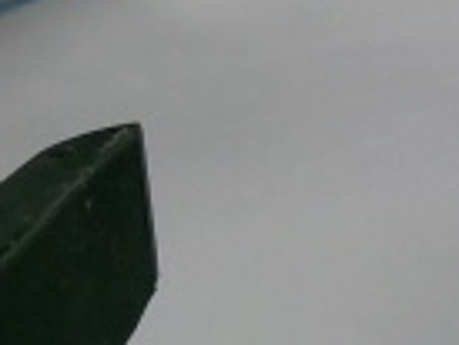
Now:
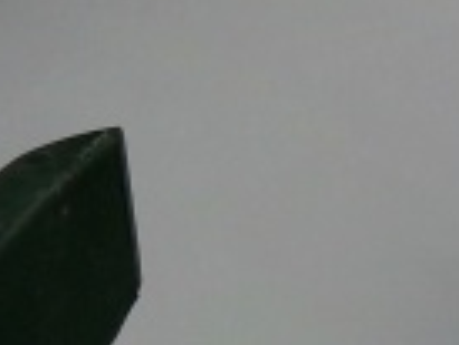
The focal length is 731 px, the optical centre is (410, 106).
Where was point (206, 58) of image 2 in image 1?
[304, 118]
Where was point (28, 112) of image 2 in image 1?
hidden
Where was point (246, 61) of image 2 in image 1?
[346, 125]
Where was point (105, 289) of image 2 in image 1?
on the gripper
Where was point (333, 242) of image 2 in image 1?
[446, 343]
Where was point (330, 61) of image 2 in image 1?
[435, 131]
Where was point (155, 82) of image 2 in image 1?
[251, 140]
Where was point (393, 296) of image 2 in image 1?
out of view
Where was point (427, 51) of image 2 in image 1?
out of view
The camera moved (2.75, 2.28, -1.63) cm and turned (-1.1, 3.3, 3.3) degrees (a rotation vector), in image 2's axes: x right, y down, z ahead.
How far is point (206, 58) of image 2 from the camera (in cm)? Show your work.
Same point in image 1: (304, 118)
Lens distortion: small
Corrected for the turn = (304, 118) rotated by (1.1, -3.3, -3.3) degrees = (261, 111)
Shift in x = 261 - 206 = 55 px
Pixels from centre = 261 - 410 = -149 px
Depth = (focal length * move right - pixels from centre * move ahead) / shift = (731 * 2.75 - (-149) * (-1.63)) / 55 = (2010.25 - 242.87) / 55 = 1767.38 / 55 = 32.1 cm
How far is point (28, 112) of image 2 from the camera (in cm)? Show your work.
Same point in image 1: hidden, so can't triangulate
Depth: about 30.7 cm
